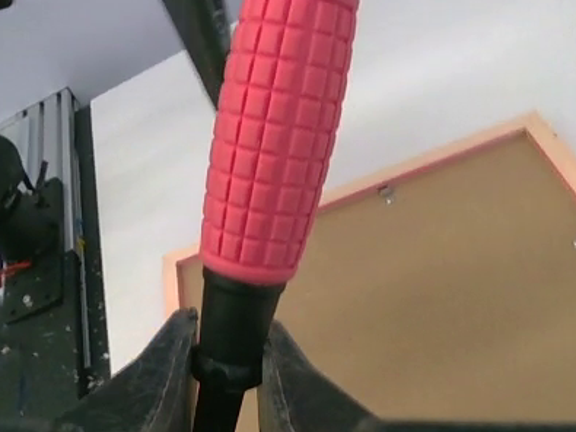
(1) Could you check which is nearer to the camera, the screwdriver @ (273, 129) or point (360, 113)? Tell me briefly.
Solution: the screwdriver @ (273, 129)
(2) Please verify whether the lens is less than 86 centimeters from point (353, 85). Write 1 for yes and 0 for no.
Solution: 1
(3) How far apart, point to point, are the screwdriver @ (273, 129) and point (360, 113)? Tell me briefly.
Solution: 48.0 centimeters or so.
